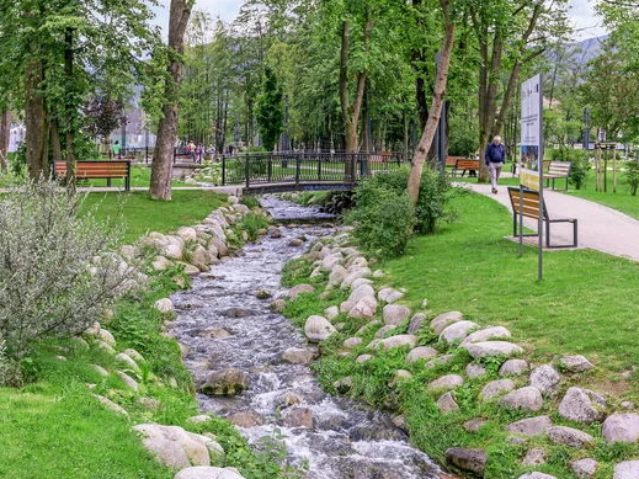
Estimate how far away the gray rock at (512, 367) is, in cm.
743.2
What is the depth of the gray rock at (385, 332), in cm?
971.1
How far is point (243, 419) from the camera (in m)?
7.78
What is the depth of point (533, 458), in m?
6.20
